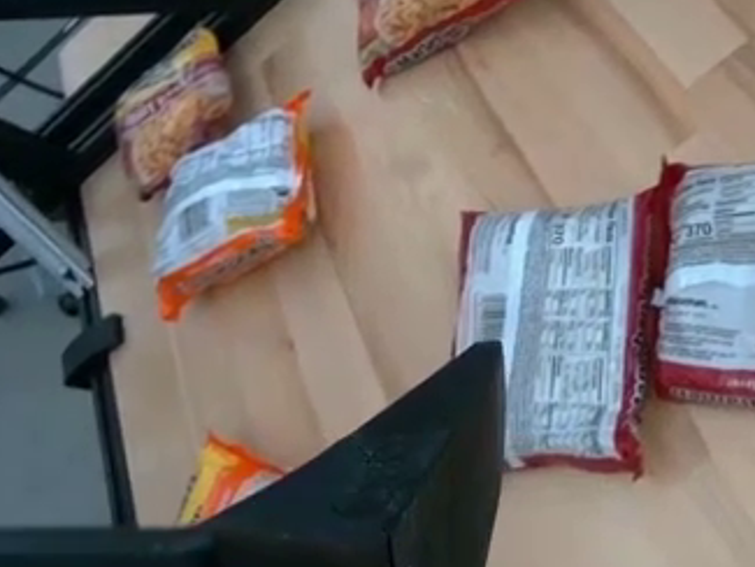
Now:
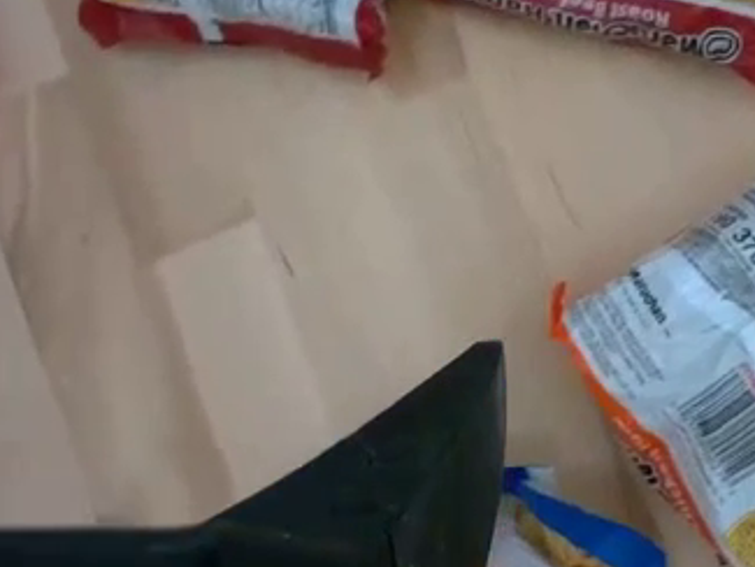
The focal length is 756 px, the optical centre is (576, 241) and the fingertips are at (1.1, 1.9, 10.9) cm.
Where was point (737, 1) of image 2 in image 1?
out of view
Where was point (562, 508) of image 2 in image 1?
out of view
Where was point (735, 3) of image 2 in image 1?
out of view
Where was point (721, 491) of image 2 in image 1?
out of view
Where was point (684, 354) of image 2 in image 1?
out of view
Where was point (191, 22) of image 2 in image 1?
[502, 460]
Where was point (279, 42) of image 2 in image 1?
[564, 462]
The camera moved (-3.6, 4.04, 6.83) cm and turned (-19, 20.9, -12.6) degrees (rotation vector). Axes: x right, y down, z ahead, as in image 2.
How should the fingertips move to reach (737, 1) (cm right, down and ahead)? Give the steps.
Same point in image 1: out of view, so can't triangulate
Depth ≈ 24.5 cm
Right of the camera = (x - centre x) * depth / focal length = (737 - 576) * 24.5 / 756 = 5.2 cm
Down from the camera = (y - centre y) * depth / focal length = (1 - 241) * 24.5 / 756 = -7.8 cm
Offset = (right, down, depth) - fingertips = (5.2, -7.8, 24.5) - (1.1, 1.9, 10.9) = (4.1, -9.7, 13.6) cm
Between the fingers? no
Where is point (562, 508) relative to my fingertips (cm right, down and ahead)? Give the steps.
Same point in image 1: out of view, so can't triangulate
Depth ≈ 24.2 cm
Right of the camera = (x - centre x) * depth / focal length = (562 - 576) * 24.2 / 756 = -0.4 cm
Down from the camera = (y - centre y) * depth / focal length = (508 - 241) * 24.2 / 756 = 8.5 cm
Offset = (right, down, depth) - fingertips = (-0.4, 8.5, 24.2) - (1.1, 1.9, 10.9) = (-1.5, 6.6, 13.3) cm
Between the fingers? no
